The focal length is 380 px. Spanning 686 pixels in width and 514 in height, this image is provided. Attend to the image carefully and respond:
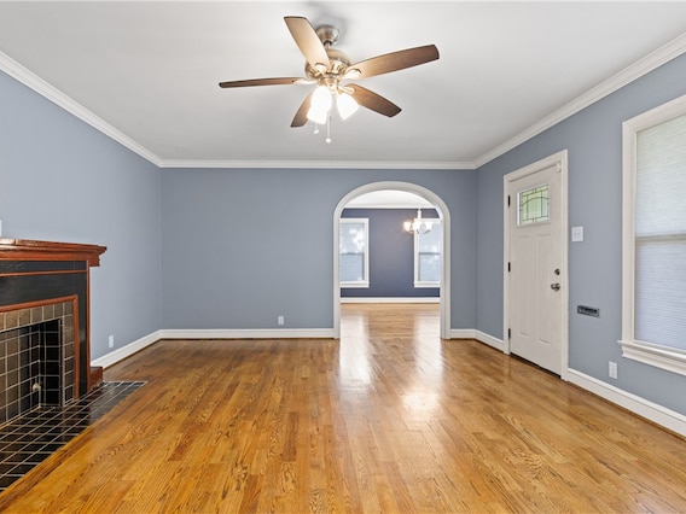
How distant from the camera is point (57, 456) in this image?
2.23 meters

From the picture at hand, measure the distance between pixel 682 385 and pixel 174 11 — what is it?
3934mm

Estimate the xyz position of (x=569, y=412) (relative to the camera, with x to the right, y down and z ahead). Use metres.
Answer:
(1.73, 1.18, 2.96)

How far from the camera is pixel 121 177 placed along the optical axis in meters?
4.50

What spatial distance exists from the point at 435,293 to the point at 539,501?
848cm

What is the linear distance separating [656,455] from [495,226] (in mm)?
3334

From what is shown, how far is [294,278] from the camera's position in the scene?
5.66 meters

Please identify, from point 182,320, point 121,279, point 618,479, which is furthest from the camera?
point 182,320

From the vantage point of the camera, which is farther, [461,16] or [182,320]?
[182,320]

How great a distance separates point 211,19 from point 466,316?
16.2ft

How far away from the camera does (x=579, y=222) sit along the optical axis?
11.7 feet

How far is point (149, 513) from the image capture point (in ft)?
5.76

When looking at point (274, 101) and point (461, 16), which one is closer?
point (461, 16)

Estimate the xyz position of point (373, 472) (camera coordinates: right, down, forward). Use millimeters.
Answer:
(168, 1180, 2108)

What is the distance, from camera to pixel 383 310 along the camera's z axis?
8.83m

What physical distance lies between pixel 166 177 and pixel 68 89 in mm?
2353

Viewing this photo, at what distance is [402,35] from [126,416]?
10.8 feet

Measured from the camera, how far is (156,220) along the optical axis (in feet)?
17.9

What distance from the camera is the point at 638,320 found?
2.95 meters

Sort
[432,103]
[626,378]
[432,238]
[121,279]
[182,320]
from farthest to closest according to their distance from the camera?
[432,238] → [182,320] → [121,279] → [432,103] → [626,378]

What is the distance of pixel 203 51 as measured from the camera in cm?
264

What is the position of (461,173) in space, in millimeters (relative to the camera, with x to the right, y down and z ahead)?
(1788, -1263, 5812)

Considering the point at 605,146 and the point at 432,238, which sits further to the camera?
the point at 432,238
